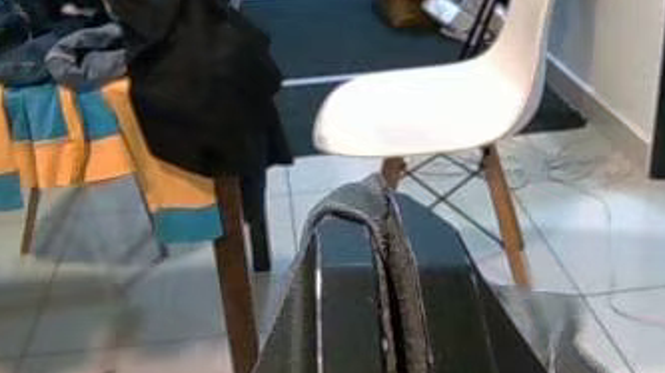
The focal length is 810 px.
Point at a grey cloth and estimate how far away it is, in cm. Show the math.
Pixel: (88, 58)
Endpoints: (46, 68), (124, 51)
Span in the image = √((124 − 46)² + (68 − 51)²) = 80 px
Physical span ≈ 9.2 cm
Distance from the camera = focal length × physical span ÷ span in the image = 810 × 9.2 ÷ 80 = 93.1 cm
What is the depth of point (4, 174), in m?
0.97
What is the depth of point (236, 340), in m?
1.10
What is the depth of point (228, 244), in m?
1.04
